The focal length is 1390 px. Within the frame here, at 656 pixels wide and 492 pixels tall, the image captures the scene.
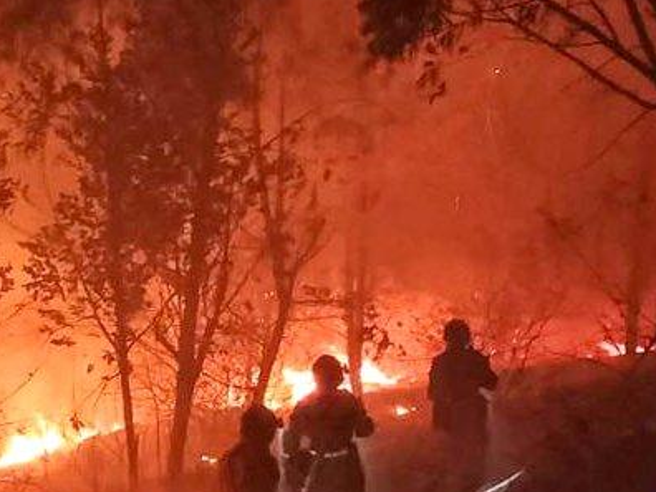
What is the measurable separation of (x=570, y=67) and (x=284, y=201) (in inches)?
579

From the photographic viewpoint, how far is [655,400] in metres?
15.6

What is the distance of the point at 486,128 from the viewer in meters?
34.5

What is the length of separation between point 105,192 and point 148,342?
320 cm

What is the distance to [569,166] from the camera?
3416 centimetres

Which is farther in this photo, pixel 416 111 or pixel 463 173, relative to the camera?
pixel 463 173

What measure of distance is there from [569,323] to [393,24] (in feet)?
74.2

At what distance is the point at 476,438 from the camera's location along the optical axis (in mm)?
12284

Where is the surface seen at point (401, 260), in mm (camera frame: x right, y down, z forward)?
(1695, 349, 32918)

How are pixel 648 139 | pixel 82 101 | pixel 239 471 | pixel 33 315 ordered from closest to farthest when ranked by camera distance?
1. pixel 239 471
2. pixel 82 101
3. pixel 33 315
4. pixel 648 139

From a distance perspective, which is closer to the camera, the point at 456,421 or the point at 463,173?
the point at 456,421

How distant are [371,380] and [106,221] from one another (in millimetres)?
18186

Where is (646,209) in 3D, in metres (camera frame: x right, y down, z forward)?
(6.82, -0.78, 31.04)

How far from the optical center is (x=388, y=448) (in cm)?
1807

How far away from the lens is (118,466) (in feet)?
67.9

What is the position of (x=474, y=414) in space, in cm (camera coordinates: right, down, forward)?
(126, 146, 1228)

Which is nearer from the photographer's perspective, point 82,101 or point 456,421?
point 456,421

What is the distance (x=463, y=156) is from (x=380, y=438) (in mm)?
16429

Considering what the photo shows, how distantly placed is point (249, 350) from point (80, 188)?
5.81 metres

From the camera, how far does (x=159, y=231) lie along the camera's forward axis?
1722 centimetres

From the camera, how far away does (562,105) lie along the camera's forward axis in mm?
33407

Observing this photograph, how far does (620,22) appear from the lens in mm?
26625

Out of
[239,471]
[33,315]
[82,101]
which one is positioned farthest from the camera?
[33,315]
